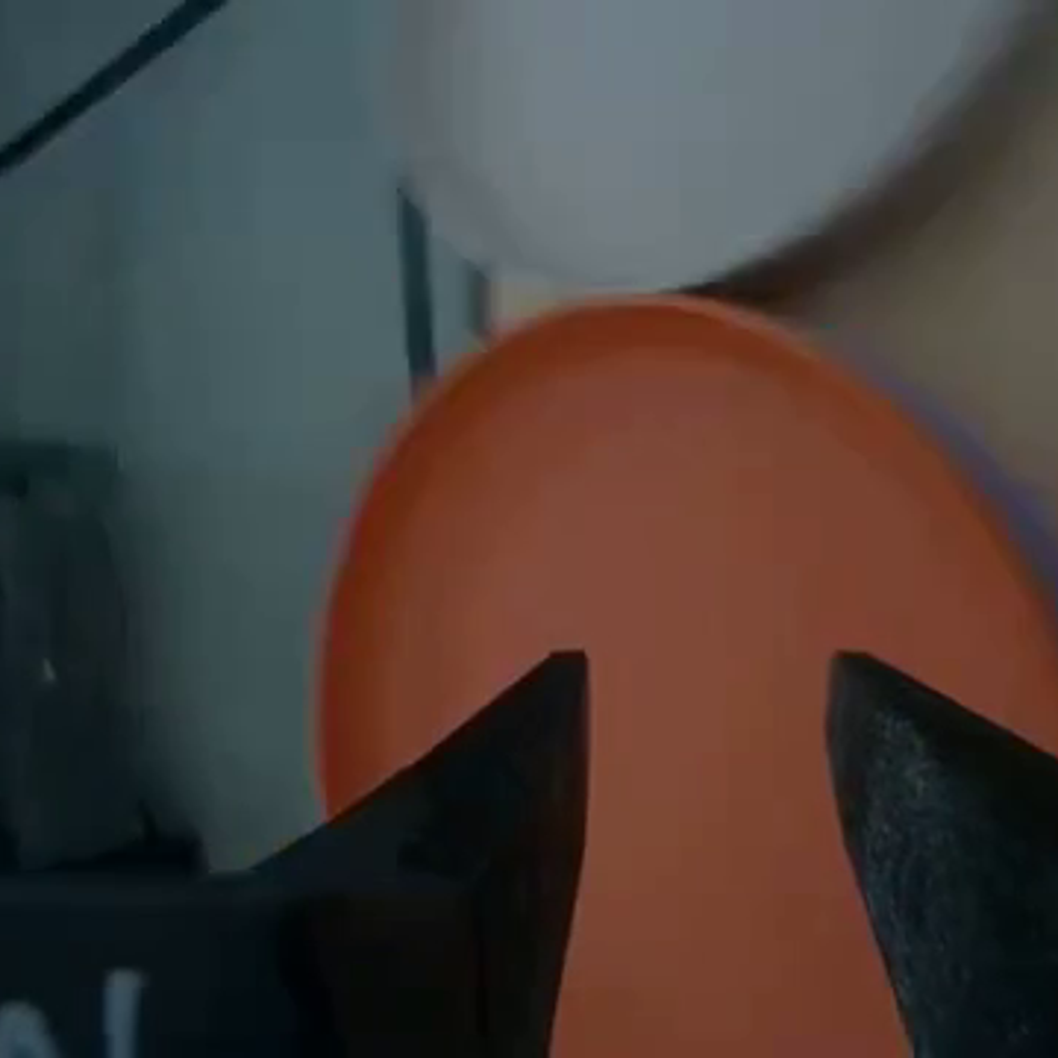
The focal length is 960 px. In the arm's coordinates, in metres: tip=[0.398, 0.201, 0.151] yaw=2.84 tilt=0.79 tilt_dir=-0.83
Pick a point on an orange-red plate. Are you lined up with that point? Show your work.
Orange-red plate: pixel (692, 559)
Going straight down, the gripper lands at: (1009, 645)
Offset right in the image ≈ -0.070 m
Offset up in the image ≈ 0.016 m
Image right, in the arm's axes = (cos(yaw), sin(yaw)) = (cos(2.84), sin(2.84)) = (-0.955, 0.297)
Image up, in the arm's axes = (-sin(yaw), cos(yaw)) = (-0.297, -0.955)
Move = offset right × image right + offset up × image up = -0.070 × (-0.955, 0.297) + 0.016 × (-0.297, -0.955) = (0.062, -0.036) m
New position = tip + move = (0.398, 0.201) + (0.062, -0.036) = (0.460, 0.165) m
Length of the move = √(0.062² + (-0.036)²) = 0.072 m
Lined up (within 0.02 m)? 0.072 ≥ 0.02, so no
